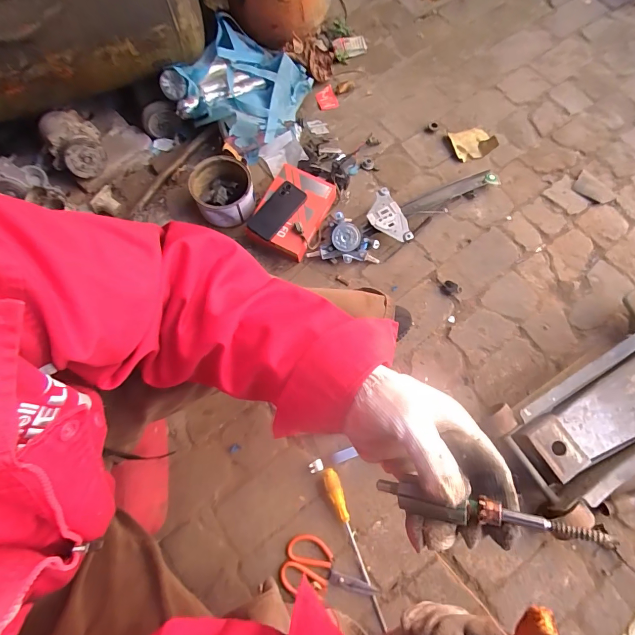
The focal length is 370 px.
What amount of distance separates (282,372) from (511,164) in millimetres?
1037

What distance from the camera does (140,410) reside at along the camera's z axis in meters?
0.46

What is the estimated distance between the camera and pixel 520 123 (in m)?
1.07

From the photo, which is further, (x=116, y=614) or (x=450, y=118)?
(x=450, y=118)

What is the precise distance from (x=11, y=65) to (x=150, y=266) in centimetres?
79.5

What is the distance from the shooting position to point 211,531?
0.77 meters

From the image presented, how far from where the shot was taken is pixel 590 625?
28.09 inches

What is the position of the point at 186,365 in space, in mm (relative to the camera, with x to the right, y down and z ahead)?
(-121, 45, 340)

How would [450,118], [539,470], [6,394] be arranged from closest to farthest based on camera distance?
[6,394] → [539,470] → [450,118]

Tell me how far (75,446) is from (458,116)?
1.21 m

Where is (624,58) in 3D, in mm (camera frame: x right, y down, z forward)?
(947, -799, 1136)

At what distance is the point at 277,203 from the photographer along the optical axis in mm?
906

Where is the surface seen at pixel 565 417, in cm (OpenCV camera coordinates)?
(51.9, 21.0, 76.8)

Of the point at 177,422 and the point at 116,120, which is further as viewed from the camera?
the point at 116,120

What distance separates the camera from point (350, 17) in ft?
3.80

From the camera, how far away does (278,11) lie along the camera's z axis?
93.6 centimetres

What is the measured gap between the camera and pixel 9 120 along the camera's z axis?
85.3cm

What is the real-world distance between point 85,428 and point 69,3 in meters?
0.90

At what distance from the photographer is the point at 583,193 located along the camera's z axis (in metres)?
1.00

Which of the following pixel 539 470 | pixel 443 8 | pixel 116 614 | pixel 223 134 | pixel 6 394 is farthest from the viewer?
pixel 443 8

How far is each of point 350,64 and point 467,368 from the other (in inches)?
36.75

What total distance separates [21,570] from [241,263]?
27.5 cm

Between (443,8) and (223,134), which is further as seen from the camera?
(443,8)
